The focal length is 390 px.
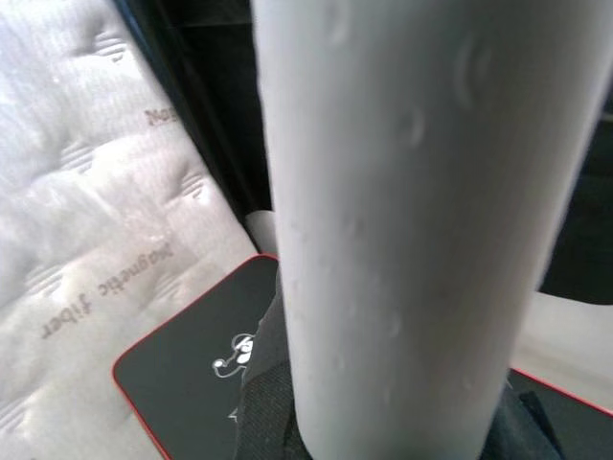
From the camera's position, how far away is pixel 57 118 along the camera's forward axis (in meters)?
0.54

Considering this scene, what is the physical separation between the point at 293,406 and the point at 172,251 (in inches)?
24.70

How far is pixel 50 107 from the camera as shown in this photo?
0.53 meters

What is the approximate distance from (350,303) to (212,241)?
26.65 inches

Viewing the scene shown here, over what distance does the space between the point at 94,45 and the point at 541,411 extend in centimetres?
67.7

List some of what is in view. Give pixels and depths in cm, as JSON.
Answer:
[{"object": "white grip", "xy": [402, 221], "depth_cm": 4.3}]

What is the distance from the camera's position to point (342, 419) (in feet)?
0.19

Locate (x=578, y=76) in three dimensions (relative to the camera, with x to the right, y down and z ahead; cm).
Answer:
(2.8, -1.5, 3.9)

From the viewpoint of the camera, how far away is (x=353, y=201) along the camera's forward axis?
4.4cm

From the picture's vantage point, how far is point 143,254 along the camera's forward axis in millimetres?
617

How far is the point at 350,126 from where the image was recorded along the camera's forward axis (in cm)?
4.1

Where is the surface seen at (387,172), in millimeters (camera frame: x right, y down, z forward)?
(9, -5, 42)

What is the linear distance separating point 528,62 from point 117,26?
2.267 ft

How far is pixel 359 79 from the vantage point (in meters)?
0.04

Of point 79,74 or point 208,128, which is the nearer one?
point 79,74

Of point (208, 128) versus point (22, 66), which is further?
point (208, 128)

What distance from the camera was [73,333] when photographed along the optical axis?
548 mm

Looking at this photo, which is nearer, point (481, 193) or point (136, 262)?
point (481, 193)
